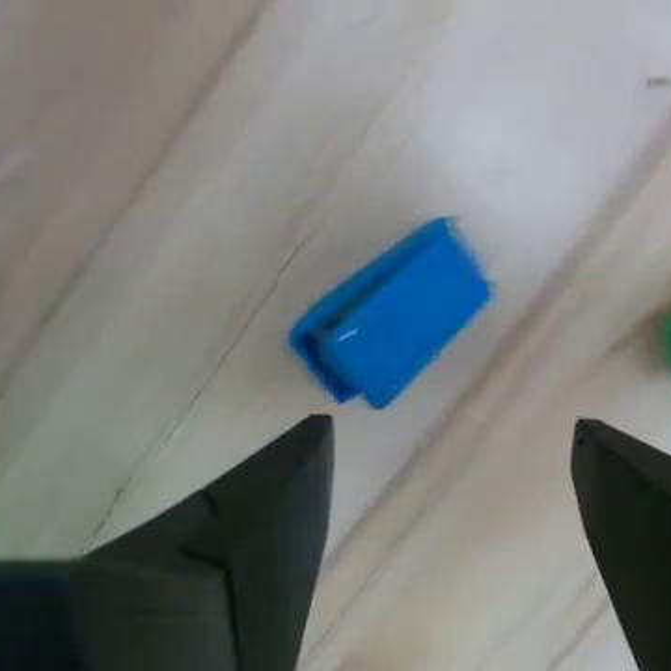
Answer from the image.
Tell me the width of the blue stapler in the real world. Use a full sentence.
Edge to edge, the blue stapler spans 2.1 cm.
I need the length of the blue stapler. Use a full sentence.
Measured end to end, the blue stapler is approximately 3.7 cm.
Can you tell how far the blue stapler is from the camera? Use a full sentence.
Along the camera's viewing axis, the blue stapler is 10.6 cm out.
